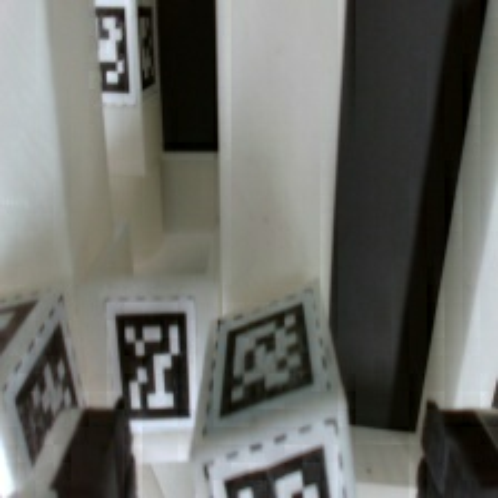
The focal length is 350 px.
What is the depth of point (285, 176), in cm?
9.2
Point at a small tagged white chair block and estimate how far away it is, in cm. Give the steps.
Location: (274, 410)
Opposite edges: (201, 402), (340, 391)
Size in pixels = sqrt((340 - 201)**2 + (402 - 391)**2) = 139 px
Actual size ~ 3.1 cm
Distance = focal length * actual size / size in pixels = 350 * 3.1 / 139 = 7.8 cm
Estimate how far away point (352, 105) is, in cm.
18.4
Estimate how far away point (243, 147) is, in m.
0.09
